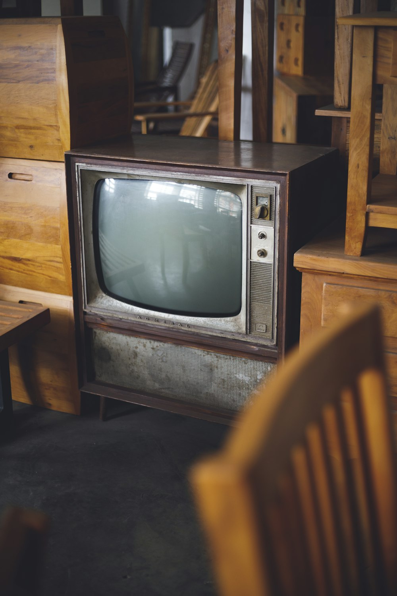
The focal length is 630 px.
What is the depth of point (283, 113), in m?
3.58
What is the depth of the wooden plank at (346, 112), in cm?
189.2
